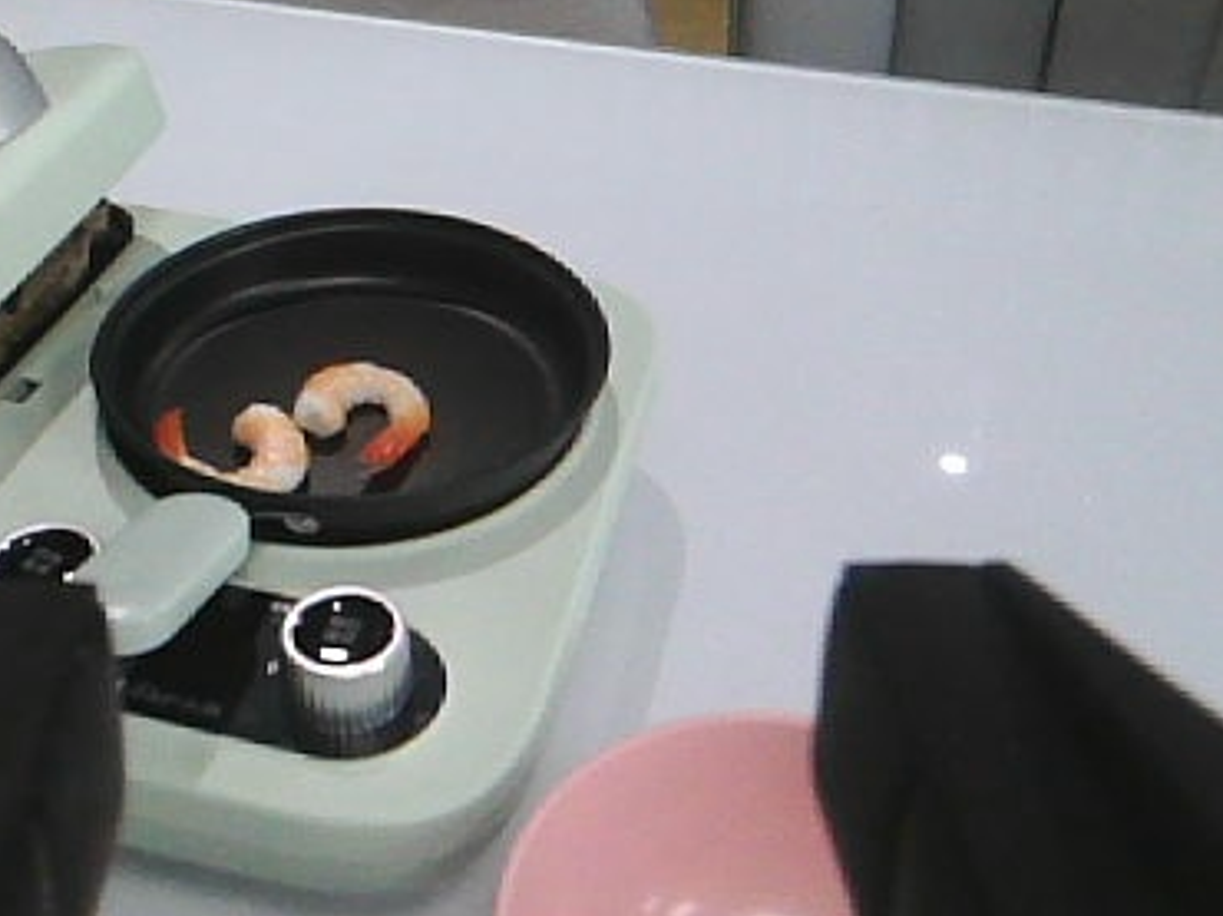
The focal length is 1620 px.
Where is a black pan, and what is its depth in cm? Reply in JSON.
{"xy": [434, 299], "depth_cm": 57.0}
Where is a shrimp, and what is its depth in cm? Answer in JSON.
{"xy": [342, 385], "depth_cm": 51.4}
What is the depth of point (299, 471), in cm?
48.1
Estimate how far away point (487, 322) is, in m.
0.559
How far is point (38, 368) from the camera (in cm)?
53.4
